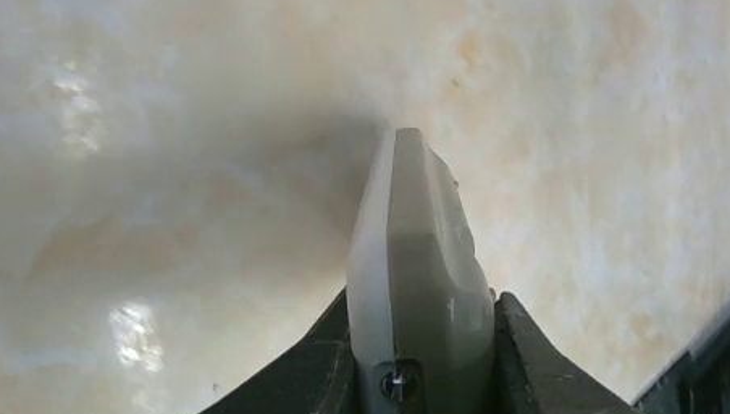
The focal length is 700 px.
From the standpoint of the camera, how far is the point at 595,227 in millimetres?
336

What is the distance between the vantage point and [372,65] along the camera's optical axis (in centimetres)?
22.4

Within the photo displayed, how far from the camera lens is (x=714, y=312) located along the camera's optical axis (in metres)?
0.467

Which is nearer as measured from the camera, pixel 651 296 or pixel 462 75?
pixel 462 75

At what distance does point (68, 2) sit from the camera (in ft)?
0.524

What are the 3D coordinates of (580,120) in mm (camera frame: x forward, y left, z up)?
(317, -101, 40)

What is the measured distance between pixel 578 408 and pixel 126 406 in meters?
0.128

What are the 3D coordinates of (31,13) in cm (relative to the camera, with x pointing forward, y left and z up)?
(15.5, 7.0, 4.1)

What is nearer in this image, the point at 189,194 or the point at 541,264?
the point at 189,194

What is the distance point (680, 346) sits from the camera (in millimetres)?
427

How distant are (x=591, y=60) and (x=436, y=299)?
0.839 feet

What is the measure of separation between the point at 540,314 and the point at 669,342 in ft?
0.509

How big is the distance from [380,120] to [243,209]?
0.058 m

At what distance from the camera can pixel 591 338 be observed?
34.1cm

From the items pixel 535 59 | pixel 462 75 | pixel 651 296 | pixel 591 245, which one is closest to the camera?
pixel 462 75

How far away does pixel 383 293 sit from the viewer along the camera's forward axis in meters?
0.097

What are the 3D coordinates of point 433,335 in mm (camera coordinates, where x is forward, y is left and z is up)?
(97, -10, -18)

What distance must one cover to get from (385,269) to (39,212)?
0.313ft

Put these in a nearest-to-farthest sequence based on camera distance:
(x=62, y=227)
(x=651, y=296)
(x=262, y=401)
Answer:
(x=262, y=401), (x=62, y=227), (x=651, y=296)

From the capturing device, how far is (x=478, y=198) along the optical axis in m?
0.267

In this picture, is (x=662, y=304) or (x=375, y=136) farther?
(x=662, y=304)

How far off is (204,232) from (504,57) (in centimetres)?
14.5

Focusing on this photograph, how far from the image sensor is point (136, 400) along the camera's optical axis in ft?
0.581
